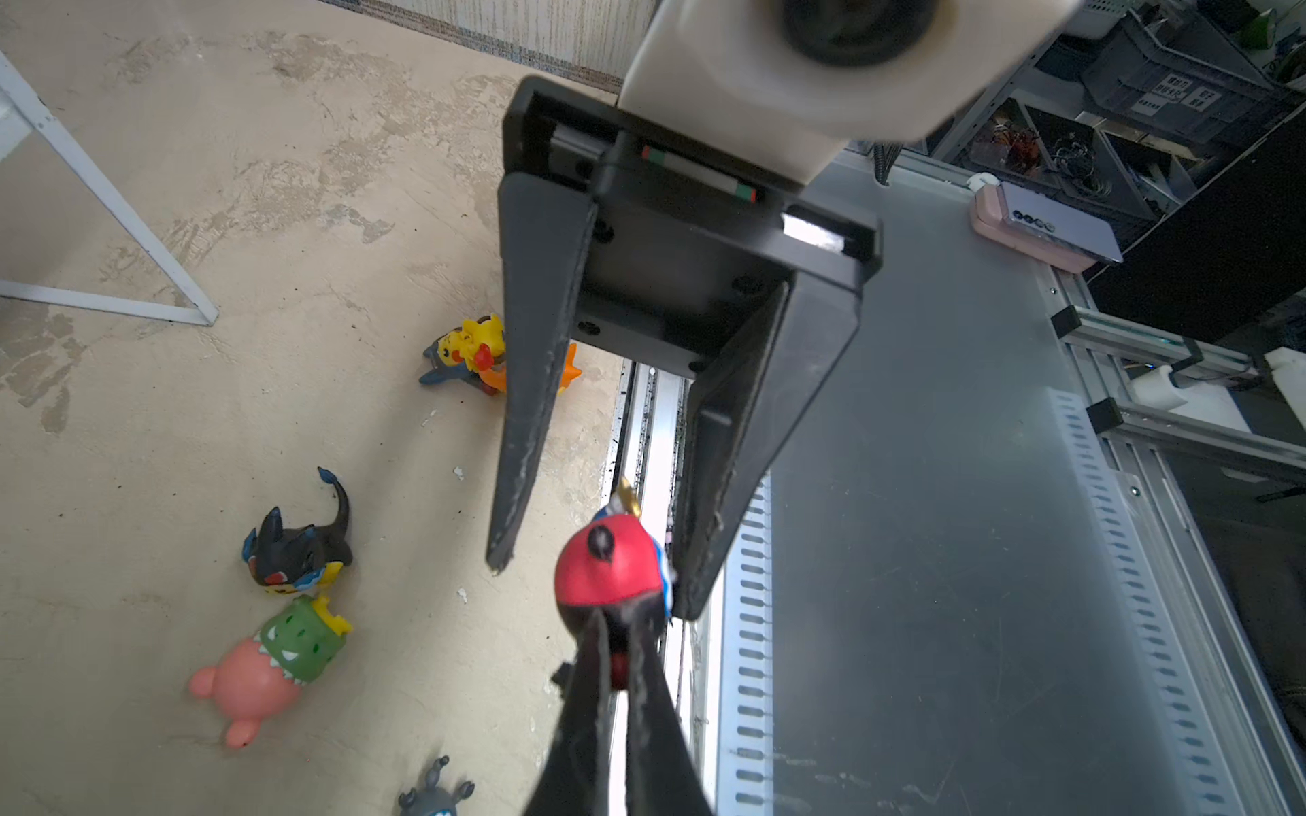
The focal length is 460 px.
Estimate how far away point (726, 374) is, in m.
0.131
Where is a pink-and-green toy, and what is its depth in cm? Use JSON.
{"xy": [273, 664], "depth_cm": 24.2}
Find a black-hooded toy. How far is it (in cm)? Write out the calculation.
Pixel: (296, 548)
Opposite edges: (258, 583), (349, 503)
Span in the image = √((349 - 258)² + (583 - 503)²) = 121 px
True span ≈ 7.2 cm
Depth = focal length × true span / span in the image = 460 × 7.2 / 121 = 27.4 cm
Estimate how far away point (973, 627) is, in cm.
36.9
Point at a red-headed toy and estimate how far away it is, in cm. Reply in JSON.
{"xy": [611, 565], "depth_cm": 9.5}
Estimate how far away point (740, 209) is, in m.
0.111
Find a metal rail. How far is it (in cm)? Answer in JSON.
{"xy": [654, 423], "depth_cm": 39.9}
